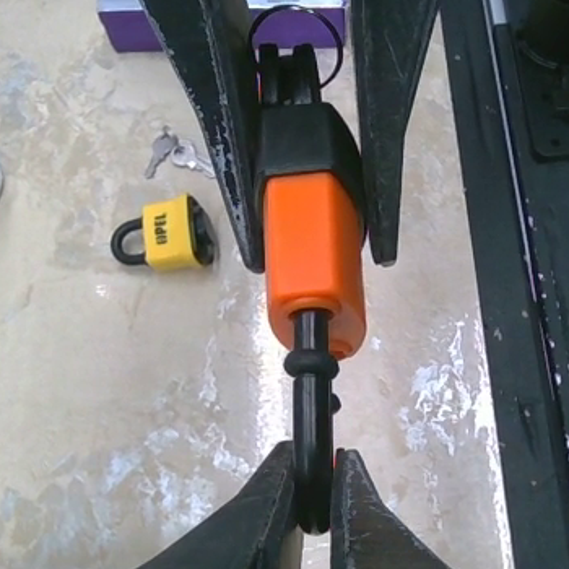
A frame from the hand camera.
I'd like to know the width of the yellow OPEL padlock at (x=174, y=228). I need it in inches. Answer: Approx. 1.8 inches.
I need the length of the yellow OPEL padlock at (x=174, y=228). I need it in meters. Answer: Approx. 0.073 meters.
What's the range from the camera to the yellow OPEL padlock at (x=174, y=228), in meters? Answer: Approx. 0.418 meters.
